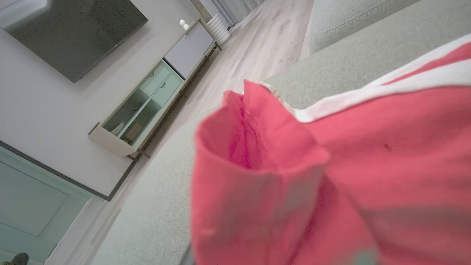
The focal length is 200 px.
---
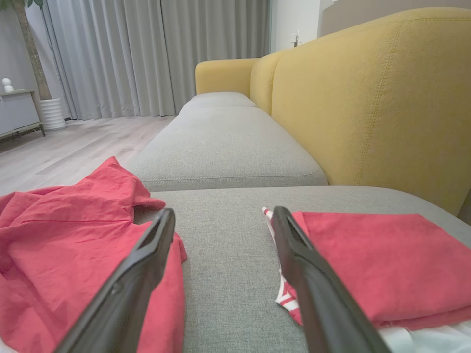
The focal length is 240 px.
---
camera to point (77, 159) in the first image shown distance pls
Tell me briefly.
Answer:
Roughly 5.9 feet.
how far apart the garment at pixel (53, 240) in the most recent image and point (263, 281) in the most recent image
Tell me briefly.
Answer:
~0.7 feet
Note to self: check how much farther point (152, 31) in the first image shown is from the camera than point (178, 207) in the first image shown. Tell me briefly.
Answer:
Looks like 7.8 feet.
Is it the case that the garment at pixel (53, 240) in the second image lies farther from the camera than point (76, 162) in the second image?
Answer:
No
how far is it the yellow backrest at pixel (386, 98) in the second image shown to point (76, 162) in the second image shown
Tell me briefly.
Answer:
It's about 6.3 feet.
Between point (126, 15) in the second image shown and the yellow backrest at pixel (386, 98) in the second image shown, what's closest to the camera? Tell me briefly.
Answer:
The yellow backrest at pixel (386, 98) in the second image shown.
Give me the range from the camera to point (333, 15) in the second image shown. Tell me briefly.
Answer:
About 4.7 feet from the camera.
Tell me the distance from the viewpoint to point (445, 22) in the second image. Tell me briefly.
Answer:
About 1.5 feet.
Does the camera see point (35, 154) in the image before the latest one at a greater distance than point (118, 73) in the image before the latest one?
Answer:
No
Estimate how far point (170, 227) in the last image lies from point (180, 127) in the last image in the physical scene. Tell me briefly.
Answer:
Looks like 3.1 feet.
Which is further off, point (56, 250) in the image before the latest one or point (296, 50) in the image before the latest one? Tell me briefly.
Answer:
Point (56, 250) in the image before the latest one, it's more distant.
